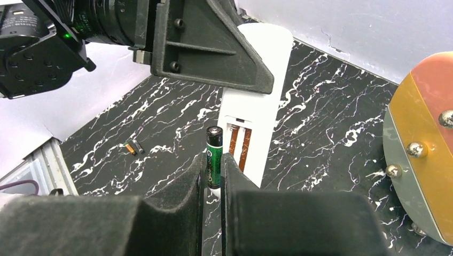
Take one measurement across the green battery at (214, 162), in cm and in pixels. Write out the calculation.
Actual size ≈ 4.1 cm
Edge pixels: (214, 126), (214, 189)
Size in the image = 189 - 126 = 63 px
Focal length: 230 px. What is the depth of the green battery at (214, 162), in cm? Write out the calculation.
Distance from the camera = focal length · actual size / size in the image = 230 · 4.1 / 63 = 15.0 cm
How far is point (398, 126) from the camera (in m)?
0.364
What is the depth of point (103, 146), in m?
0.618
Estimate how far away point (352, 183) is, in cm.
43.1
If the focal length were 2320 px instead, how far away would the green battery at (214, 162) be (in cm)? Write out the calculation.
Distance from the camera = focal length · actual size / size in the image = 2320 · 4.1 / 63 = 151.0 cm
